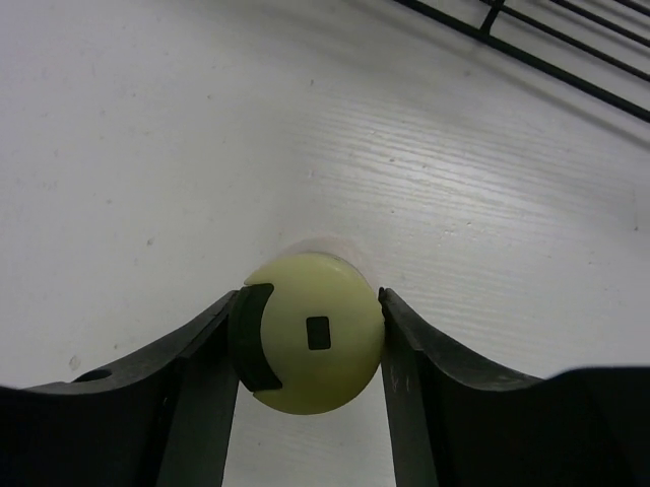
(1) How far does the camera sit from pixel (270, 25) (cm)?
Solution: It's roughly 22.8 centimetres from the lens.
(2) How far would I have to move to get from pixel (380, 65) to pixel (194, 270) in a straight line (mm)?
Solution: approx 156 millimetres
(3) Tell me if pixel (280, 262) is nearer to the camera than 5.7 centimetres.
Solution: no
